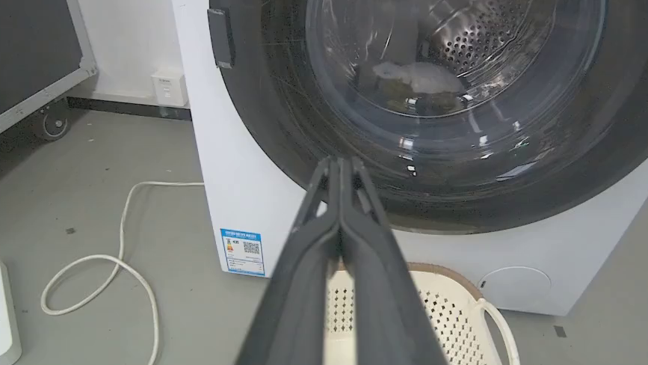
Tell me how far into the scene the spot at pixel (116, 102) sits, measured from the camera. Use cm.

118.5 centimeters, roughly.

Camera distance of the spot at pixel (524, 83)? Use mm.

Roughly 417 millimeters from the viewpoint.

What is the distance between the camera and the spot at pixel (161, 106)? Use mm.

It's 1162 millimeters away.

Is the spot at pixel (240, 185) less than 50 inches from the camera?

Yes.

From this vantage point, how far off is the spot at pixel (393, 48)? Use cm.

The spot at pixel (393, 48) sits about 42.4 centimeters away.

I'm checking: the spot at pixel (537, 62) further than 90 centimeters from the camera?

No.

